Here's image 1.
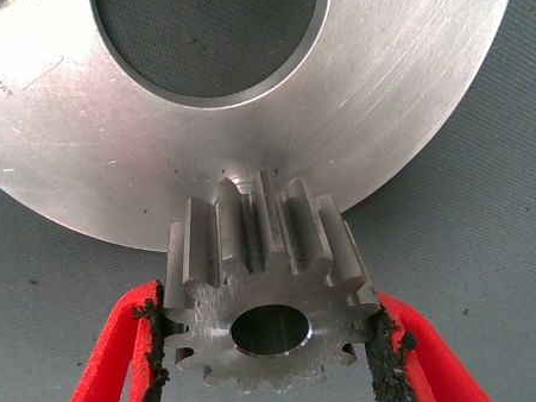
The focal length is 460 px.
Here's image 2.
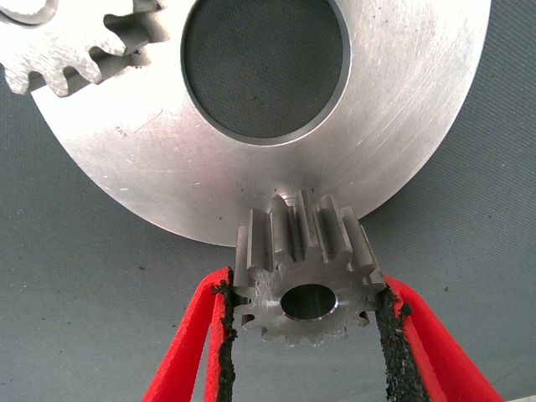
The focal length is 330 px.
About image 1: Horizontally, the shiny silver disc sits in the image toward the left.
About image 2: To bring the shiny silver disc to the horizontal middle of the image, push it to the right.
